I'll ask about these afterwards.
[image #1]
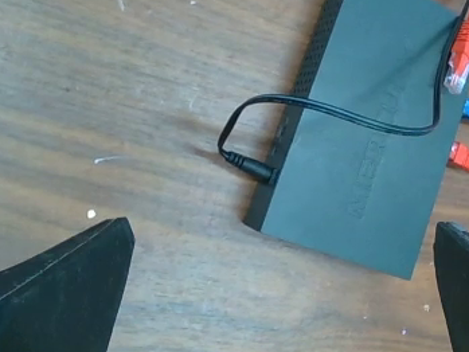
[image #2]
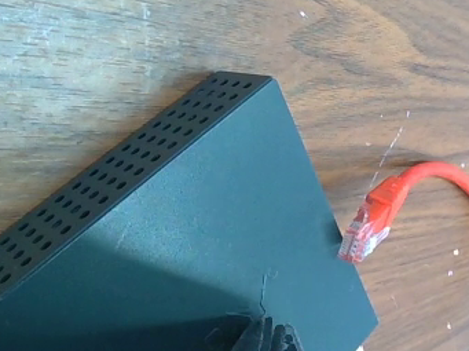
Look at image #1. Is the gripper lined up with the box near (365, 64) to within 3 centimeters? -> no
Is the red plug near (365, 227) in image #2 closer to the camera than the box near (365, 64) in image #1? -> yes
